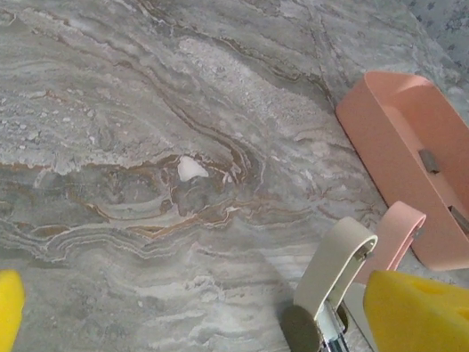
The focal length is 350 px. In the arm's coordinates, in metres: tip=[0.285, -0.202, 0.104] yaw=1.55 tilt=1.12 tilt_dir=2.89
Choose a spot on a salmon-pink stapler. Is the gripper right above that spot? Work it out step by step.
Salmon-pink stapler: at (400, 225)
Where the gripper would land: (111, 339)
Gap right in the image ≈ 0.137 m
Gap up in the image ≈ 0.056 m
Image right, in the arm's axes = (cos(yaw), sin(yaw)) = (cos(1.55), sin(1.55)) = (0.021, 1.000)
Image up, in the arm's axes = (-sin(yaw), cos(yaw)) = (-1.000, 0.021)
Move = gap right × image right + gap up × image up = 0.137 × (0.021, 1.000) + 0.056 × (-1.000, 0.021) = (-0.053, 0.138) m
New position = tip + move = (0.285, -0.202) + (-0.053, 0.138) = (0.232, -0.064) m
Distance to move = √((-0.053)² + 0.138²) = 0.148 m
Lined up (within 0.02 m)? 0.148 ≥ 0.02, so no
